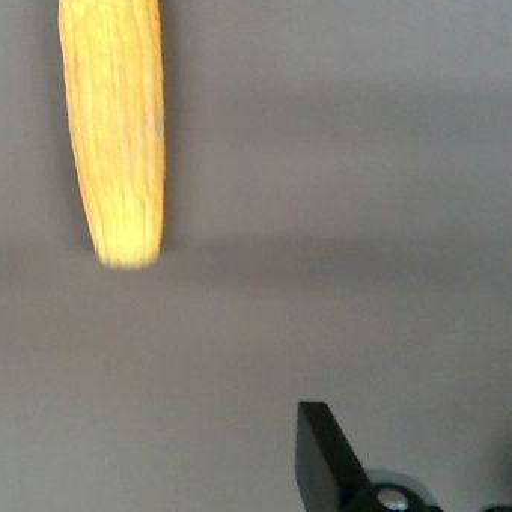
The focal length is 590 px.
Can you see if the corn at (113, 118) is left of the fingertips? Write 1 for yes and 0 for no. 1
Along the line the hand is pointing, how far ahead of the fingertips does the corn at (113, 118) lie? The corn at (113, 118) is 14 cm ahead.
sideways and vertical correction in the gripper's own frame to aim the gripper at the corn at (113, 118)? You'd move 2 cm left and 9 cm up.
